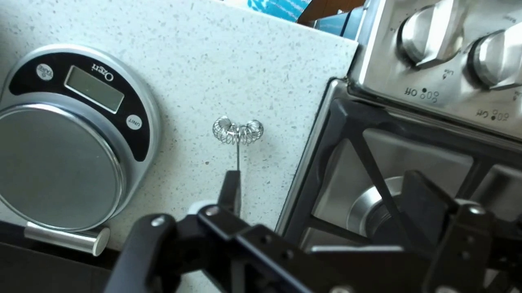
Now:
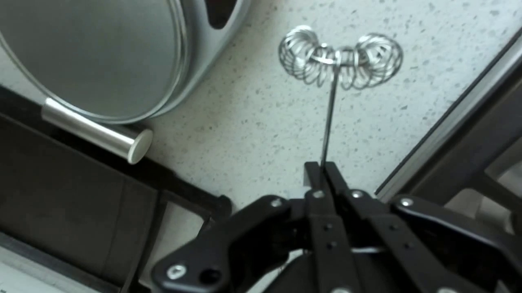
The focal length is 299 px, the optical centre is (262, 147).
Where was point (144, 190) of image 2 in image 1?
[108, 274]
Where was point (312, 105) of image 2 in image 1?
[213, 190]
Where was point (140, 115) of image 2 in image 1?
[101, 220]
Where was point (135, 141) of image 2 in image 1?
[97, 238]
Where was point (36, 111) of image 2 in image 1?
[19, 232]
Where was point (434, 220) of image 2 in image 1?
on the gripper
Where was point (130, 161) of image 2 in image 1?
[95, 254]
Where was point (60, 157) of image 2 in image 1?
[39, 263]
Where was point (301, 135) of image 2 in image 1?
hidden
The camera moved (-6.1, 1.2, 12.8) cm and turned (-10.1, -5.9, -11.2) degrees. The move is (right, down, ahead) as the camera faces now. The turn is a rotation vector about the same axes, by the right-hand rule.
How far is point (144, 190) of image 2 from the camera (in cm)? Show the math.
Same point in image 1: (108, 274)
Lens distortion: small
Corrected for the turn = (108, 274) rotated by (10.1, 5.9, 11.2) degrees = (137, 186)
Disparity in x = 137 - 144 = -7 px, too small to triangulate
Depth ~ 26.8 cm
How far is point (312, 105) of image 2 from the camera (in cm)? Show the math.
Same point in image 1: (213, 190)
Lens distortion: small
Corrected for the turn = (213, 190) rotated by (10.1, 5.9, 11.2) degrees = (242, 130)
Disparity in x = 242 - 312 = -70 px
Pixels from centre = 242 - 262 = -20 px
Depth = (focal length * move right - pixels from centre * move ahead) / disparity = (299 * (-6.1) - (-20) * 12.8) / (-70) = (-1823.9 - (-256)) / (-70) = -1567.9 / (-70) = 22.4 cm
